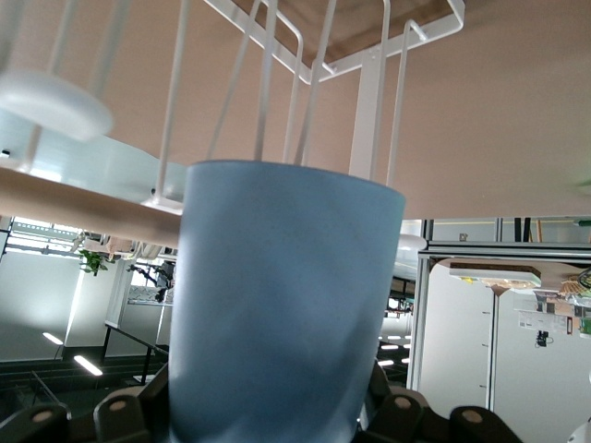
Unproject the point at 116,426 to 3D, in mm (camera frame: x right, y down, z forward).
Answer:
(-47, 53, 93)

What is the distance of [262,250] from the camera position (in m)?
0.086

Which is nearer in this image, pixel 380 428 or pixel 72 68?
pixel 380 428

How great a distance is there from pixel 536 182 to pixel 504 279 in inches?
36.03

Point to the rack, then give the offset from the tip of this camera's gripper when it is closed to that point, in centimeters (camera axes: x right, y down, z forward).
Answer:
[369, 112], offset (6.1, -14.3, 9.1)

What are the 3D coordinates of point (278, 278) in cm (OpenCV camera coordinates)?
(-0.5, 1.3, 8.7)

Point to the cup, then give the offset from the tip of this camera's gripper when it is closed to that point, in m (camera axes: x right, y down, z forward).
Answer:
(276, 305), offset (0.005, -0.043, -0.077)

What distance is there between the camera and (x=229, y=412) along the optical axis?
9.2 centimetres

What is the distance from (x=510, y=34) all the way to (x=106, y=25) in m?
0.298

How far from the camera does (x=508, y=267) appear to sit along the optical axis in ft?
4.068

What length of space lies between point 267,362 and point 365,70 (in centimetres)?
24.1

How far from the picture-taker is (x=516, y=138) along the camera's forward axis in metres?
0.371

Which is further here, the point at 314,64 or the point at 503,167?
the point at 503,167

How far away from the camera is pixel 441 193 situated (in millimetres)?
573

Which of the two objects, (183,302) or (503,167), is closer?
(183,302)

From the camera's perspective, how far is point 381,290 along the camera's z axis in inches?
4.04

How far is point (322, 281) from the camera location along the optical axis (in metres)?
0.089

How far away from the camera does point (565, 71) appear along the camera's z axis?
10.38 inches

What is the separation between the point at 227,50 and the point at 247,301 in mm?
264
